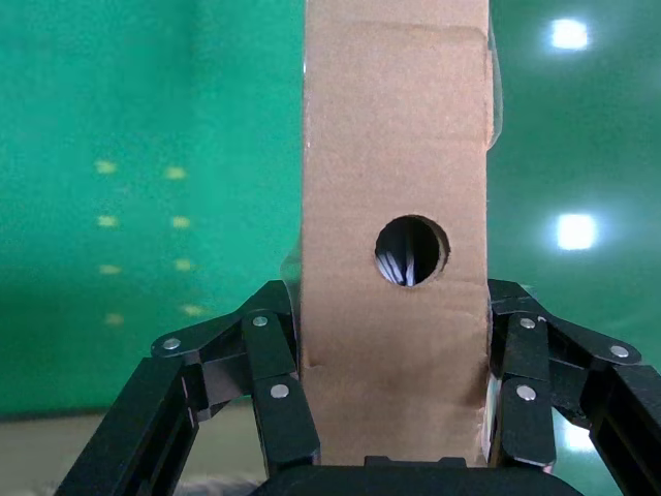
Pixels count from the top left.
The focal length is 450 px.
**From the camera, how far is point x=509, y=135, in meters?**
Looks like 0.668 meters.

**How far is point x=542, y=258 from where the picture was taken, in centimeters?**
Maybe 66.0 centimeters.

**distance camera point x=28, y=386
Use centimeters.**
Looks like 48.7 centimeters.

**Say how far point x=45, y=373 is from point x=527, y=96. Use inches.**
I get 28.6 inches.

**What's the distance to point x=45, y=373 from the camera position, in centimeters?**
Roughly 49.0 centimeters.

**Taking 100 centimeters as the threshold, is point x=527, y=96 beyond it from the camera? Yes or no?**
No

